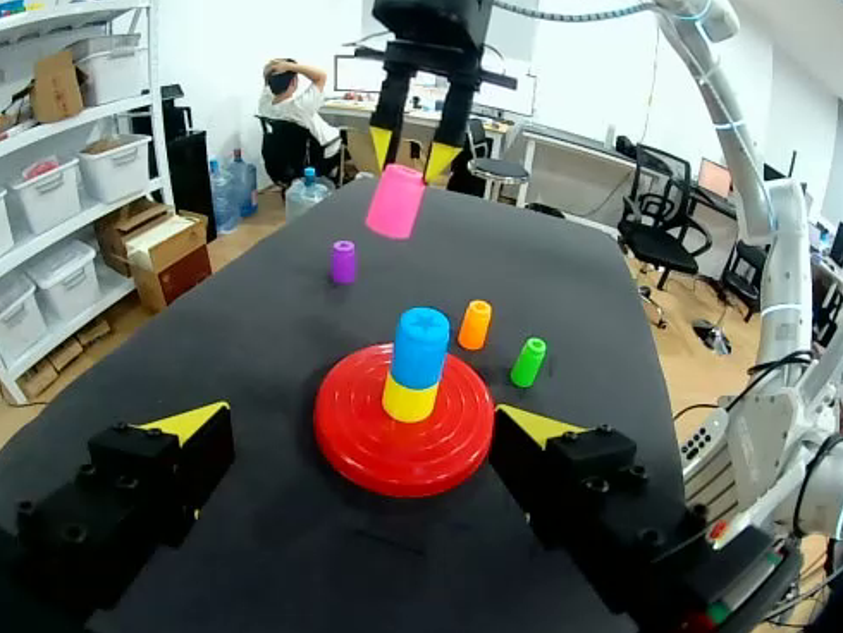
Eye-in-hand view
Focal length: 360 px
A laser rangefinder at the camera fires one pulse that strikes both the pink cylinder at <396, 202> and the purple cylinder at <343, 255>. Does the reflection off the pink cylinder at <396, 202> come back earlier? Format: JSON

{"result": "yes"}

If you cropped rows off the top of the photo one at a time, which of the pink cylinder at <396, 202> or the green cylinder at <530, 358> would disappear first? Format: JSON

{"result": "the pink cylinder"}

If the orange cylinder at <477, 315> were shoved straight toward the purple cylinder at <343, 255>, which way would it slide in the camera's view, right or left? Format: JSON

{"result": "left"}

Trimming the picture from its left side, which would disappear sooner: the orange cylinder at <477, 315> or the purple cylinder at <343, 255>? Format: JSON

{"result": "the purple cylinder"}

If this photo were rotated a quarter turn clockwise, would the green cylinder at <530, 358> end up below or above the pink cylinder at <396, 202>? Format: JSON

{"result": "below"}

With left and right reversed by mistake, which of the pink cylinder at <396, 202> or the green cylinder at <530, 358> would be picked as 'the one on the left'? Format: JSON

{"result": "the green cylinder"}

